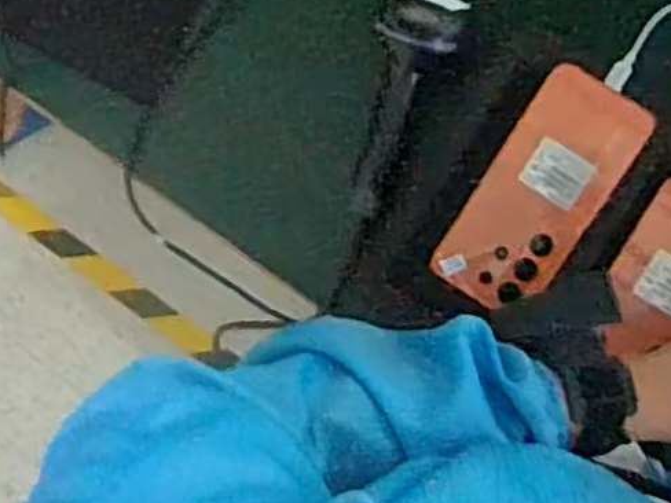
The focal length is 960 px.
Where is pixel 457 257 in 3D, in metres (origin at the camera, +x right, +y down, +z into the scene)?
(0.085, 0.004, 0.664)

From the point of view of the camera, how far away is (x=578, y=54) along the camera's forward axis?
63.9 cm

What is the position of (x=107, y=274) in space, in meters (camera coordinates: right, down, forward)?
(-0.341, 0.033, 1.454)

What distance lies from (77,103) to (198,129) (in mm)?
98

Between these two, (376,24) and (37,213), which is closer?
(376,24)

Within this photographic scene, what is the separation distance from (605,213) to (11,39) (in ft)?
1.534

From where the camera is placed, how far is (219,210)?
0.723 meters

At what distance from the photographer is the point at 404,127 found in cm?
67.5

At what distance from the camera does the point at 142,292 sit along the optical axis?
1445mm

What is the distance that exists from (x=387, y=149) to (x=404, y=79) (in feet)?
0.168

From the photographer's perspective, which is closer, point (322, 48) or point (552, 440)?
point (552, 440)

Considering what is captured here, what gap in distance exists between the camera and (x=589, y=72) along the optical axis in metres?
0.635

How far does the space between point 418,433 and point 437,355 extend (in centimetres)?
4.7

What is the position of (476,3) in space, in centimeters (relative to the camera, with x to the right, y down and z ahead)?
(9.9, -17.3, 66.1)

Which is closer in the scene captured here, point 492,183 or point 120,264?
point 492,183

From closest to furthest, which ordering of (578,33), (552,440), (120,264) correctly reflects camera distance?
(552,440), (578,33), (120,264)

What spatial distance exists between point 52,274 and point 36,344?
109mm

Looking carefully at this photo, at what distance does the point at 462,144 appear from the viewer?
2.167 ft

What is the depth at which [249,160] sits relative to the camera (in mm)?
722

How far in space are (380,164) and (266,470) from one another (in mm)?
378

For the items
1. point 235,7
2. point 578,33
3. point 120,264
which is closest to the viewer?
point 578,33

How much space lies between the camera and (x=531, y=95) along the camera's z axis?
64.5 cm

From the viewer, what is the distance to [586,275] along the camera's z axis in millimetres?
643
